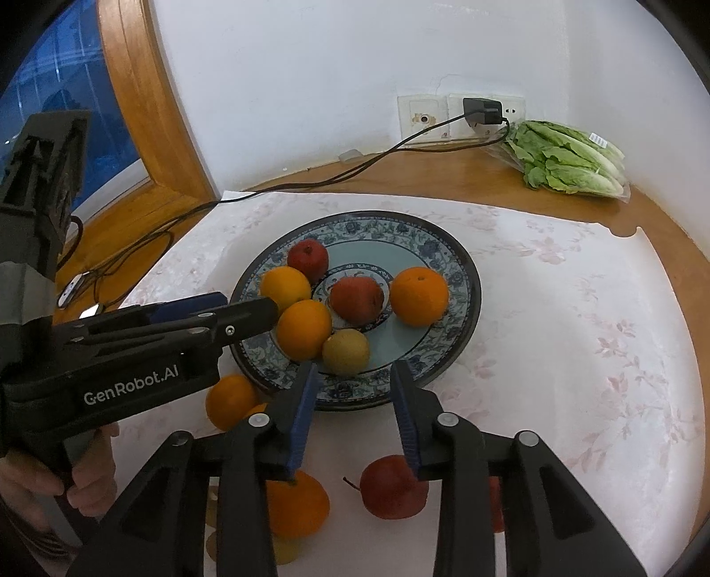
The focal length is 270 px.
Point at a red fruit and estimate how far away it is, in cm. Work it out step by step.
Location: (309, 255)
Endpoints: (293, 246), (326, 271)
Size in the image = sqrt((326 - 293)^2 + (271 - 246)^2) = 41 px
True size ≈ 3.0 cm
Depth = focal length * true size / size in the image = 270 * 3.0 / 41 = 19.8 cm
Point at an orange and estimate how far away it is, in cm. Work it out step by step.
Location: (417, 291)
Endpoints: (389, 297), (448, 297)
Size in the image = 448 - 389 = 59 px
True size ≈ 3.4 cm
Depth = focal length * true size / size in the image = 270 * 3.4 / 59 = 15.6 cm
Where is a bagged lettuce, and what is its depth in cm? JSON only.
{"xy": [563, 159], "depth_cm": 24.6}
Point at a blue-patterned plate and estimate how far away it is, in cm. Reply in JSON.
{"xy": [373, 243], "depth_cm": 22.7}
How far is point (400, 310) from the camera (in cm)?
15.6
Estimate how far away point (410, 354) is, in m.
0.152
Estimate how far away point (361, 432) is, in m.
0.133
